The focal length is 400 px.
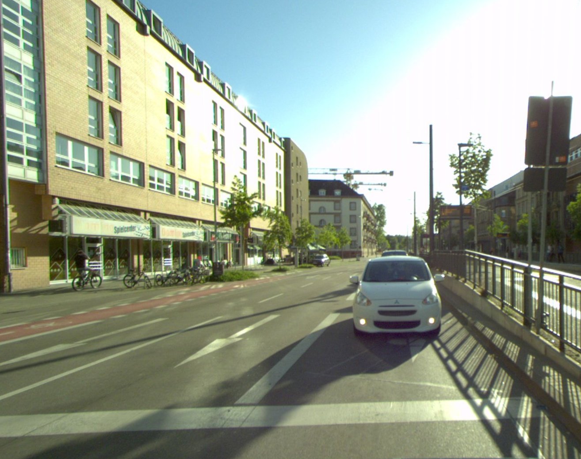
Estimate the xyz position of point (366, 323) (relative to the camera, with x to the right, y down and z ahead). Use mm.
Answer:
(1348, 1630, 6765)

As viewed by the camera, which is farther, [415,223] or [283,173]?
[283,173]

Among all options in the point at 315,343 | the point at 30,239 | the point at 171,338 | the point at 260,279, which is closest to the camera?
the point at 315,343

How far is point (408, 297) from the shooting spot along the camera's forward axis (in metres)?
7.36

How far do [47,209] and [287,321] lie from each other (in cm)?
1858

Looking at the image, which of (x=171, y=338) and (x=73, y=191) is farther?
(x=73, y=191)

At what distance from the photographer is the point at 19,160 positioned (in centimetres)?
2440

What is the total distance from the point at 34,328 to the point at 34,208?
13.8m

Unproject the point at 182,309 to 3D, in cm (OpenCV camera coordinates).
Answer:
(-327, 267, 1445)

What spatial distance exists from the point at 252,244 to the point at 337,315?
4310cm

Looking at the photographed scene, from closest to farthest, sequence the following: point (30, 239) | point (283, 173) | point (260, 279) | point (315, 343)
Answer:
1. point (315, 343)
2. point (30, 239)
3. point (260, 279)
4. point (283, 173)

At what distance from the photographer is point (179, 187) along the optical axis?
3586 cm

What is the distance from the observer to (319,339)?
26.1 ft

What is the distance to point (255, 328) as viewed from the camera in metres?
9.63

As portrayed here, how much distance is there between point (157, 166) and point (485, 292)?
2889cm

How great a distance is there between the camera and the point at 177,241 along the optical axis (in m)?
37.2

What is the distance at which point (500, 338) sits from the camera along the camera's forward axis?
624 cm

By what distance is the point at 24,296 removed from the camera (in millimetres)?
20752

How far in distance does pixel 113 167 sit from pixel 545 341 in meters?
28.8

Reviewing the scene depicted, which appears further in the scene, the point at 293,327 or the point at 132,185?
the point at 132,185

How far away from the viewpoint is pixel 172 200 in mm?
34810

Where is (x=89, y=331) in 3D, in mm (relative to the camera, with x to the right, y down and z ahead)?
(-4551, 2507, 11156)

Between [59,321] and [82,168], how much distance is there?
16763mm
